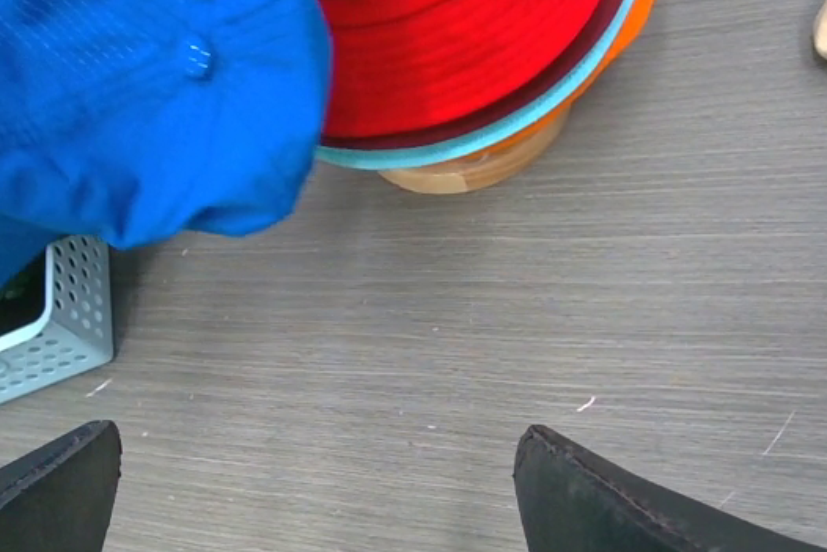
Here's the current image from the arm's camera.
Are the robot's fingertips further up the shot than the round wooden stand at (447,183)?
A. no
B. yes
A.
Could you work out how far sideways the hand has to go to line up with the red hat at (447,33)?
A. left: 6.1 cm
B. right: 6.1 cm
B.
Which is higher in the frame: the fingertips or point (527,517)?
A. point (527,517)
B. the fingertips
B.
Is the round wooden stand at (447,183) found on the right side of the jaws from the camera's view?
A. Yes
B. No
A.
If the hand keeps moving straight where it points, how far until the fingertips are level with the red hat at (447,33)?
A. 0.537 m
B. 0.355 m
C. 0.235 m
C.
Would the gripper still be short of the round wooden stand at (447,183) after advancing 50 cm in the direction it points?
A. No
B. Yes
A.
